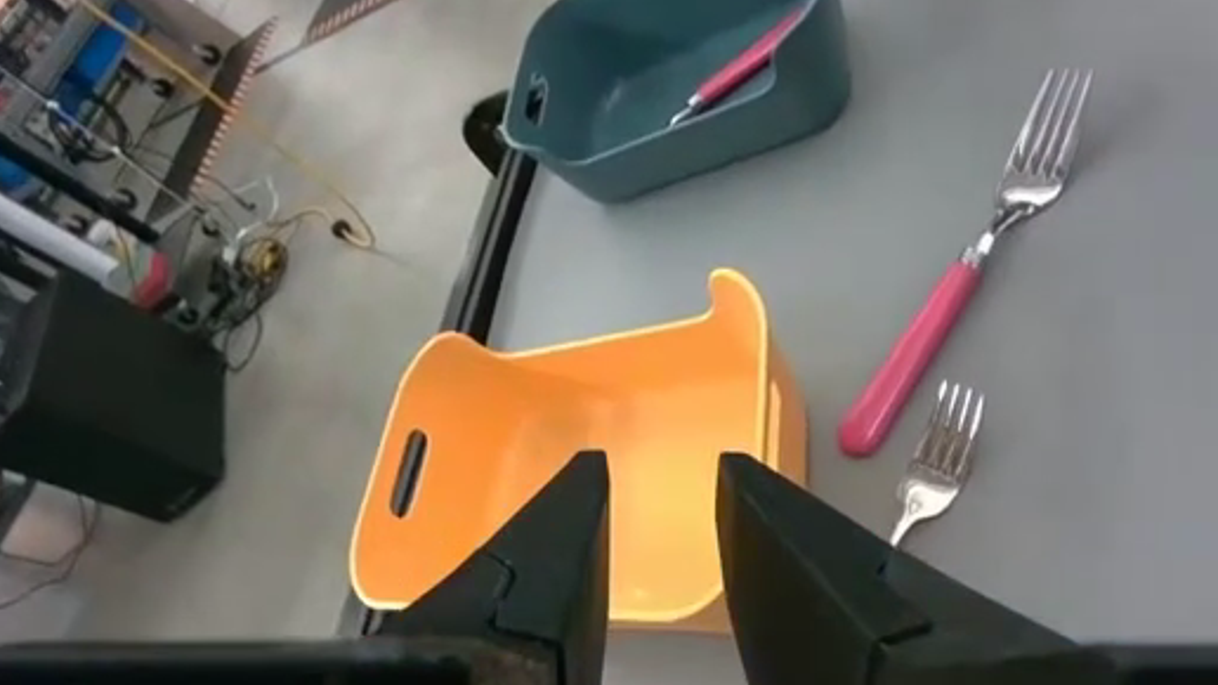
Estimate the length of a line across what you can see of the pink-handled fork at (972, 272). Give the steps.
Actual size ≈ 20.2 cm
Edges: (865, 454), (1090, 73)
Size in the image = sqrt((1090 - 865)^2 + (454 - 73)^2) = 442 px
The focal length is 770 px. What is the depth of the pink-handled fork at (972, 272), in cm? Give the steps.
Depth = focal length * actual size / size in the image = 770 * 20.2 / 442 = 35.2 cm
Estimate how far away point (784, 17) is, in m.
0.490
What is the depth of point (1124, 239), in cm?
30.7
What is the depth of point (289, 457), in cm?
212.5
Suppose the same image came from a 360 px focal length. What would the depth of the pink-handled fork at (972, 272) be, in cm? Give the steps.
Depth = focal length * actual size / size in the image = 360 * 20.2 / 442 = 16.5 cm
